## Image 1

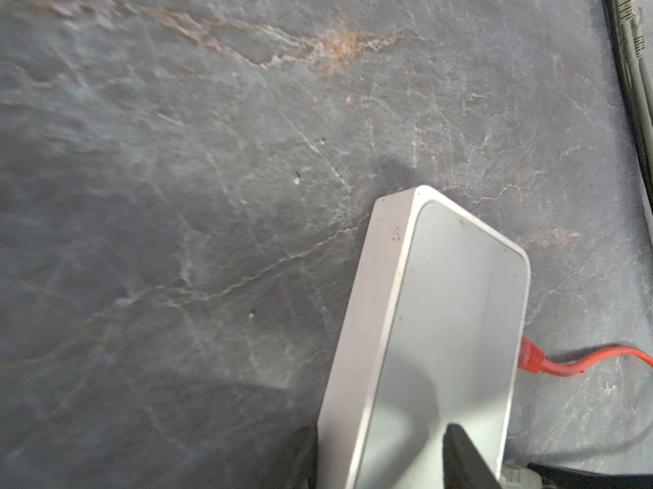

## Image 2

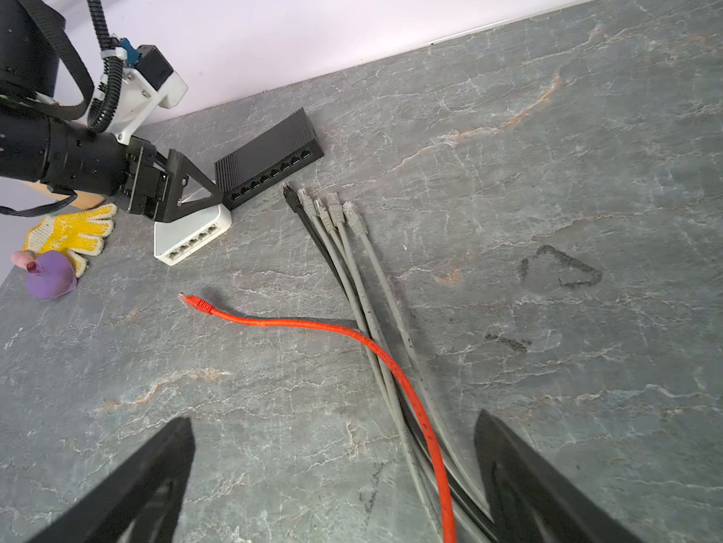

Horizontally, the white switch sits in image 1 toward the right.
